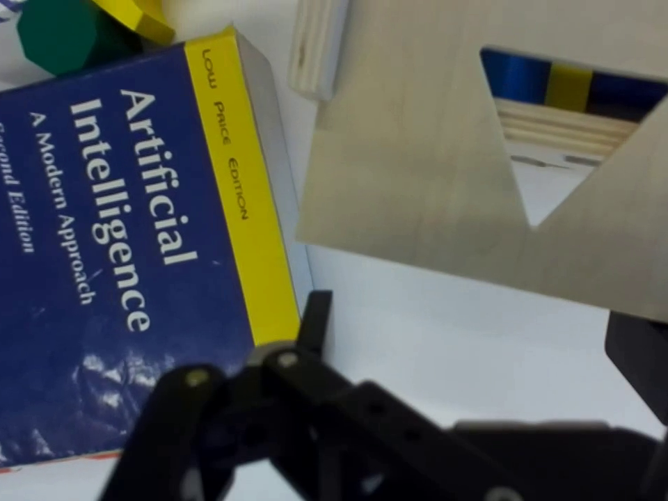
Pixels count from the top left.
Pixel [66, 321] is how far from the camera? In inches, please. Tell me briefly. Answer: From the viewpoint of this photo, pixel [66, 321] is 10.4 in away.
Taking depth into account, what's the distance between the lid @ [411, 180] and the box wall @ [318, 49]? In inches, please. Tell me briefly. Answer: From the lid @ [411, 180] to the box wall @ [318, 49] it is 1.6 in.
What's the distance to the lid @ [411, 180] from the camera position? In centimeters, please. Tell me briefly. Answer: From the viewpoint of this photo, the lid @ [411, 180] is 13.5 cm away.
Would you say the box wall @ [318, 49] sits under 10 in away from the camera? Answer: Yes.
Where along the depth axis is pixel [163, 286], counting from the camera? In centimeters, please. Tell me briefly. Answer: Seen from the camera, pixel [163, 286] lies at a depth of 25.1 cm.
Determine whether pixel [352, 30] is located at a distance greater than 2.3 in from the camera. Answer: Yes.
